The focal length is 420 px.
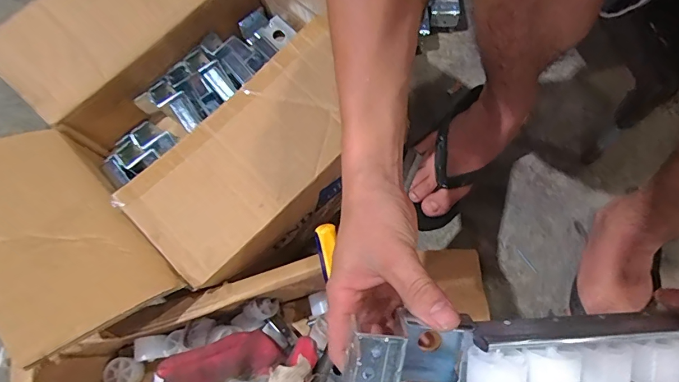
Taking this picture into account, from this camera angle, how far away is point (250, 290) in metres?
0.423

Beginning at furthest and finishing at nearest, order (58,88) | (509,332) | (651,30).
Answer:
(58,88) → (651,30) → (509,332)

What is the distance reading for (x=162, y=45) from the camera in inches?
21.11

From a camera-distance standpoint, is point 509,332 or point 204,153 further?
point 204,153

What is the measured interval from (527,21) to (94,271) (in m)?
0.425

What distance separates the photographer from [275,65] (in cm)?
48.0

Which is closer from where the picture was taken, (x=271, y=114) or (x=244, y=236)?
(x=244, y=236)

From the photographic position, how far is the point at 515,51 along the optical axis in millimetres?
359

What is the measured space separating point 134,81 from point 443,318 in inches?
18.93

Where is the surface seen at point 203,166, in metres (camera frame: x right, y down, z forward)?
(-0.143, -0.025, 0.459)

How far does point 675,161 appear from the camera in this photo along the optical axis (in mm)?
331

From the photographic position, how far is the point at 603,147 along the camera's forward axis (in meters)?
0.538

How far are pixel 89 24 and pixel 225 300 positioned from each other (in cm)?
37.5

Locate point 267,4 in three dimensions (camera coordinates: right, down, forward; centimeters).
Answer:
(-9.6, -25.1, 58.5)

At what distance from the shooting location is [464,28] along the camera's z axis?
69.1 cm

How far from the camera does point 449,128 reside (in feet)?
1.856

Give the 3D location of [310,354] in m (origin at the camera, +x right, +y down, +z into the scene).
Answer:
(-0.026, 0.154, 0.398)

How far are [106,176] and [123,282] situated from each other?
18.5cm

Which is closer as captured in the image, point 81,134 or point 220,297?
point 220,297

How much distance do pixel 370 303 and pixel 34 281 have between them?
0.297 metres

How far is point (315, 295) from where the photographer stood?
0.495m

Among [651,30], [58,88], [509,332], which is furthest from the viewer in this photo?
[58,88]

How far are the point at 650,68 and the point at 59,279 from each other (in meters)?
0.603
